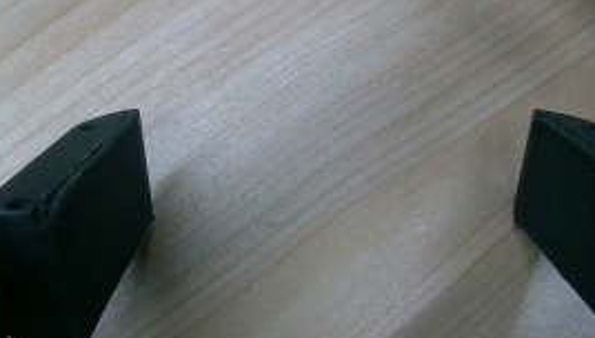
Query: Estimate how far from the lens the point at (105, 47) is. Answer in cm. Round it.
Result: 12 centimetres
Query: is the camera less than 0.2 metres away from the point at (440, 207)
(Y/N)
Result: Y
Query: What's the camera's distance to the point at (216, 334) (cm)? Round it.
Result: 9 centimetres
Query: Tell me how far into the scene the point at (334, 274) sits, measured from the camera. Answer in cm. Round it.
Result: 10 centimetres
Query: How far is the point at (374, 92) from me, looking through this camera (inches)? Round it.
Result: 4 inches
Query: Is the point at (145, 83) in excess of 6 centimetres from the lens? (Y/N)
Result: Y
